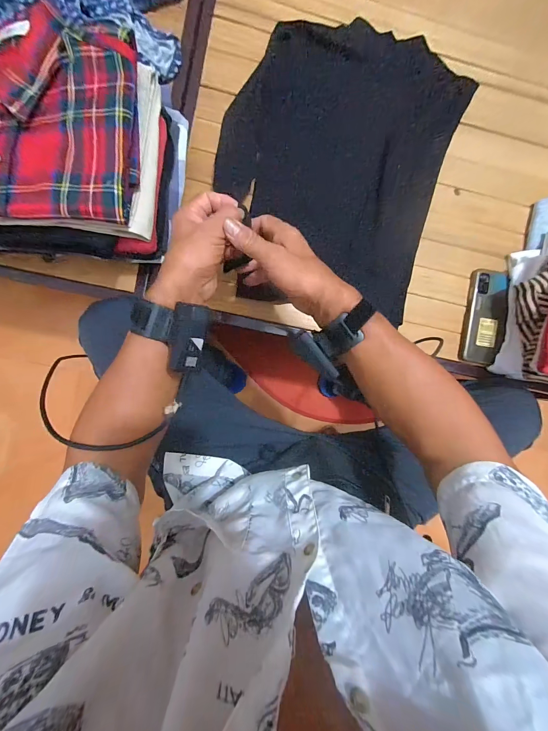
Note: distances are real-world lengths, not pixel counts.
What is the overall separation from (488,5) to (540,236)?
397 millimetres

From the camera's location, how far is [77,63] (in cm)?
32.8

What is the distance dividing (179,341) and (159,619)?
235 mm

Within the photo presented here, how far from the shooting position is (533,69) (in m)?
0.509

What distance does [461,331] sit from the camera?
0.519 metres

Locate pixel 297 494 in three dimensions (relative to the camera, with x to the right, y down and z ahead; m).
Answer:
(0.026, 0.142, 0.318)

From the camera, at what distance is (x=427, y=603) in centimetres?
18.3

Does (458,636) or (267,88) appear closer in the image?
(458,636)

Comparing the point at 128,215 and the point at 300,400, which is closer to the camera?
the point at 128,215

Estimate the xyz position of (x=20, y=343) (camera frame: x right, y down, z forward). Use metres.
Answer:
(-1.286, -0.110, 1.461)

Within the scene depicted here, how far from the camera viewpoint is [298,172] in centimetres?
48.3

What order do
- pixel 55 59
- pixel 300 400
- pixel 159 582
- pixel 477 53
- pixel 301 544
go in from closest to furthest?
pixel 159 582, pixel 301 544, pixel 55 59, pixel 477 53, pixel 300 400

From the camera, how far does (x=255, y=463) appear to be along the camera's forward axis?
45.6 centimetres

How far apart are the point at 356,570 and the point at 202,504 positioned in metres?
0.240

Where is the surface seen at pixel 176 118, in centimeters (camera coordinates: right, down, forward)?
(-14.1, -35.9, 41.9)

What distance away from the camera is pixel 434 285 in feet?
1.747

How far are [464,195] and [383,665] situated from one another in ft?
2.159

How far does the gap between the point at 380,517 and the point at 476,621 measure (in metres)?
0.098

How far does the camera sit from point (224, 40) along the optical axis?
0.464 meters

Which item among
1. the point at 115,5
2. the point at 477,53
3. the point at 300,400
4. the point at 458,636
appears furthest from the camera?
the point at 300,400

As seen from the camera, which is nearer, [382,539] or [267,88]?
[382,539]

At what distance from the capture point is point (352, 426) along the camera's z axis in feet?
2.794

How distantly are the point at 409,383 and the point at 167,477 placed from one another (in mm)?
347
